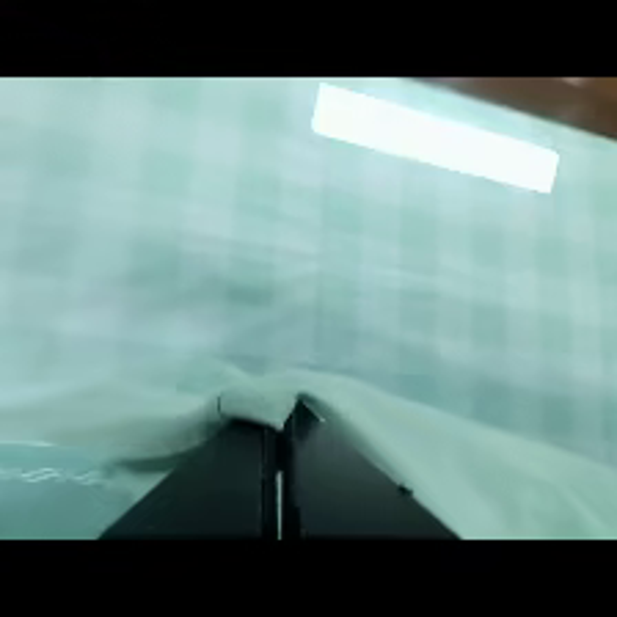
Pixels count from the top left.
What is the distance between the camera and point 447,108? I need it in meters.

0.655m

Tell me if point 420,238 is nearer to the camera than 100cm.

yes

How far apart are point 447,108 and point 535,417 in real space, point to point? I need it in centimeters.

31.0cm

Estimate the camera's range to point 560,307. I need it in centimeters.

64.5cm

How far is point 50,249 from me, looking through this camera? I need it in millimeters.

474mm

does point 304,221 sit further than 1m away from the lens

no

